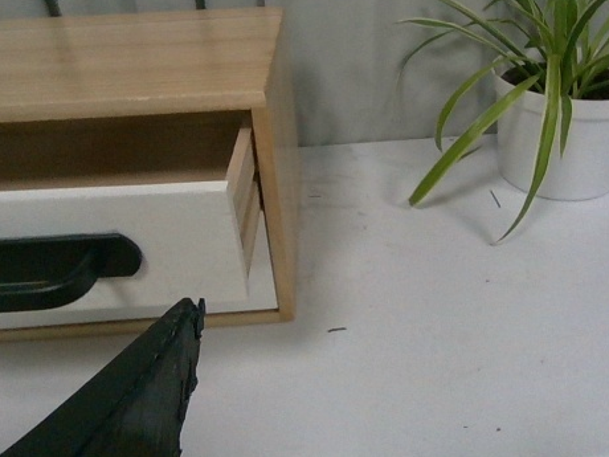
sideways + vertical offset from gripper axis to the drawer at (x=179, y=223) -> Move the gripper 98 mm left and 87 mm down.
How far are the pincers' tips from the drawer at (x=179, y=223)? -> 201 mm, roughly.
